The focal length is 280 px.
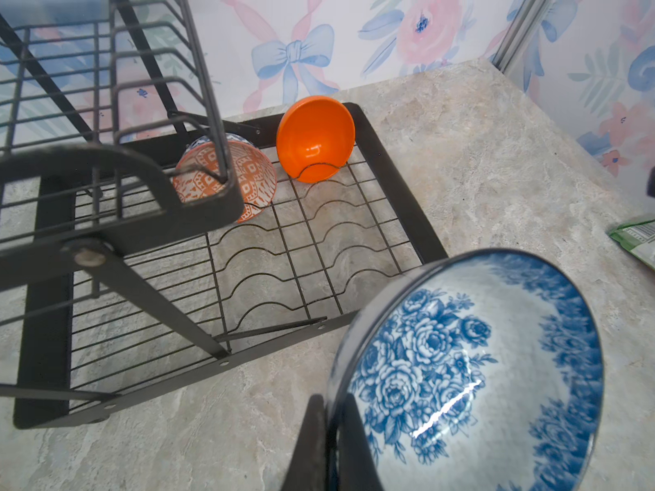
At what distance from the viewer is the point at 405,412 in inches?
5.39

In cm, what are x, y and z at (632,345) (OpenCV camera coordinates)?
(39.4, 12.1, 34.8)

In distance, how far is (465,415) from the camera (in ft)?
0.452

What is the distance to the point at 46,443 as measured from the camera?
0.262 m

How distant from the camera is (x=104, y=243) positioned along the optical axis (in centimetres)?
9.4

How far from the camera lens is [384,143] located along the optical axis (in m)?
0.484

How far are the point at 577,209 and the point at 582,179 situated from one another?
73 millimetres

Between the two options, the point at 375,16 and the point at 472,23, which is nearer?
the point at 375,16

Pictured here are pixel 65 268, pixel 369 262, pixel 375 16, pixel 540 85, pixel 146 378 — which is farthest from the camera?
pixel 540 85

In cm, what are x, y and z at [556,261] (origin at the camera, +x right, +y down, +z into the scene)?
(33.6, 2.3, 39.8)

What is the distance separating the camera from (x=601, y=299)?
37.4cm

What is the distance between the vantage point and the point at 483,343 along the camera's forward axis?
13.7cm

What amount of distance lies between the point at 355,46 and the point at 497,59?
387 millimetres

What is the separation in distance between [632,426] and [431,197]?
1.134 feet

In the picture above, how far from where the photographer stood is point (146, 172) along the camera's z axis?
0.267 ft

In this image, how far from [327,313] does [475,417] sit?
0.214 metres

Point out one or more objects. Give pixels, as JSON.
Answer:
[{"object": "black wire dish rack", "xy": [401, 189]}]

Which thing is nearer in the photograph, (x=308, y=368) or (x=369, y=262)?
(x=308, y=368)
